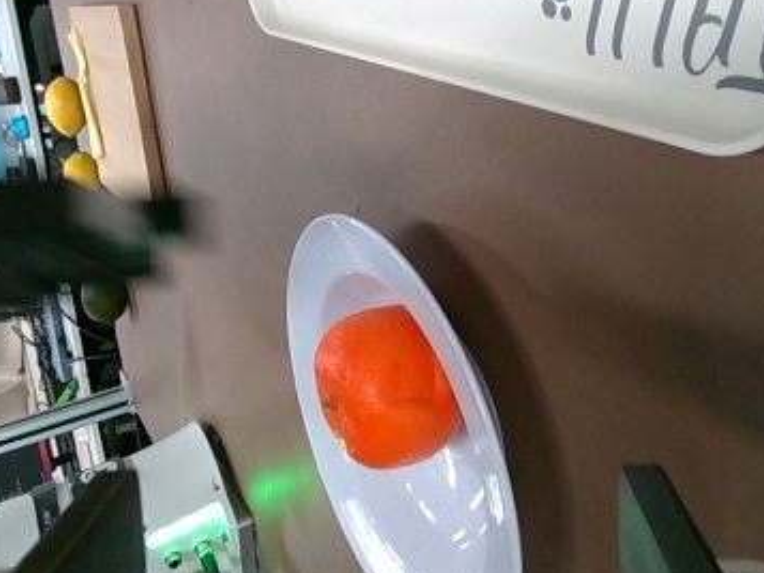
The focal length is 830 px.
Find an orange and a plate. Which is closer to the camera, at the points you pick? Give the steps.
Orange: pixel (386, 398), depth ≈ 36.3 cm
Plate: pixel (429, 527), depth ≈ 42.9 cm
Compare the depths: 36.3 < 42.9
Answer: orange
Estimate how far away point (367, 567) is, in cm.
46.4
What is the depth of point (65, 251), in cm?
26.9
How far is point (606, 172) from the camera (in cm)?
27.6
